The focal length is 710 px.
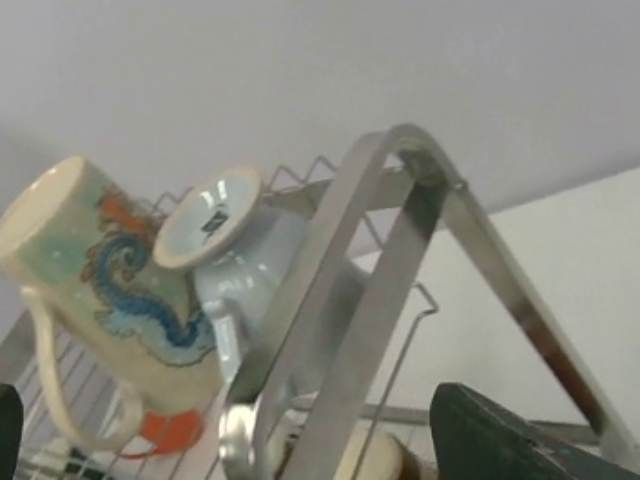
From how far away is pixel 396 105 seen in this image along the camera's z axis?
82.6cm

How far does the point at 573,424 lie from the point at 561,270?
0.200m

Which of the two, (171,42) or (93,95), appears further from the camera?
(93,95)

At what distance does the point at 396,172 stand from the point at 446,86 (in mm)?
453

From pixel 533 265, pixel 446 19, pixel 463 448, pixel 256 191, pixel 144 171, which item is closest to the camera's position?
pixel 463 448

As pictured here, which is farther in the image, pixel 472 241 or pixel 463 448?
pixel 472 241

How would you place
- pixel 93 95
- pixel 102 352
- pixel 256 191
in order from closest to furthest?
pixel 256 191
pixel 102 352
pixel 93 95

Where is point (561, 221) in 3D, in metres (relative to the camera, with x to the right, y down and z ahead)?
(0.266, -0.018, 0.828)

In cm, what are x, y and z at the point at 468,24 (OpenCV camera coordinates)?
(14.6, -21.4, 74.8)

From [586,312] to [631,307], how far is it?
0.041 meters

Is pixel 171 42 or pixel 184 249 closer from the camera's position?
pixel 184 249

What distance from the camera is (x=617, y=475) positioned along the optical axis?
0.099 meters

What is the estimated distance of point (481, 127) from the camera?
2.726 ft

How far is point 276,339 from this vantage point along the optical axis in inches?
10.70

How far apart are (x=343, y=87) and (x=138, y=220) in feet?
1.592

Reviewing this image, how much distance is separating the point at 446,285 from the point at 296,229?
0.534m

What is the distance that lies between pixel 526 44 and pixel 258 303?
0.534 meters

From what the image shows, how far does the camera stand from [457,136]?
0.846m

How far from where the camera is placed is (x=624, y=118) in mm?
800

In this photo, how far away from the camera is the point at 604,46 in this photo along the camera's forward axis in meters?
0.746

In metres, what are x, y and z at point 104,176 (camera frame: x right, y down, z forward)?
(-0.114, -0.034, 0.371)

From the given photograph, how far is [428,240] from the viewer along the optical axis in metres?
0.384

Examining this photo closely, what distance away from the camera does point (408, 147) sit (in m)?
0.354
